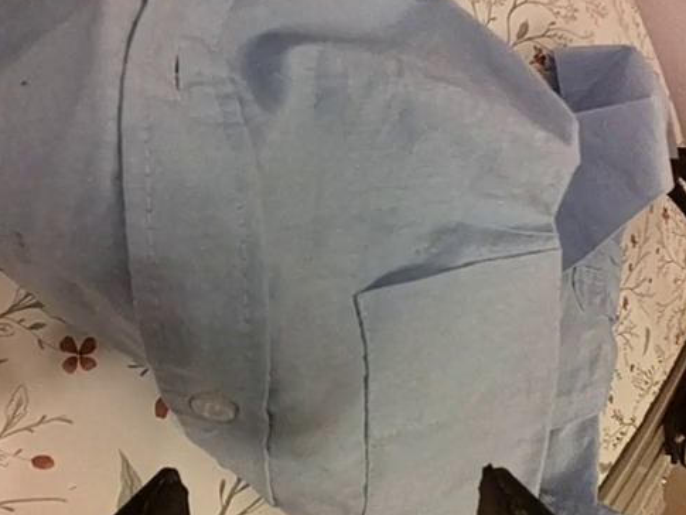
What is the depth value of point (331, 449)?
A. 85 millimetres
B. 56 millimetres
C. 197 millimetres
D. 129 millimetres
D

what is distance of point (217, 239) to the camera
A. 336 millimetres
B. 181 millimetres
C. 624 millimetres
D. 97 millimetres
D

Is point (590, 204) in excess of 350 millimetres from the lens?
A. Yes
B. No
B

Please report the distance between the lens and point (536, 510).
A. 127 millimetres
B. 73 millimetres
C. 42 millimetres
B

How much depth separates point (249, 160) from point (426, 309)?
A. 67 millimetres
B. 11 millimetres
C. 37 millimetres
D. 20 millimetres
C

Guess how far point (139, 180) is from the lens.
A. 195 millimetres
B. 913 millimetres
C. 90 millimetres
D. 422 millimetres
C

Based on this photo, what's the distance between point (331, 449) and point (536, 510)?
A. 47 millimetres
B. 68 millimetres
C. 99 millimetres
B

Point (249, 160) from point (426, 309), distance?
A. 27 millimetres
B. 43 millimetres
C. 68 millimetres
D. 17 millimetres
C

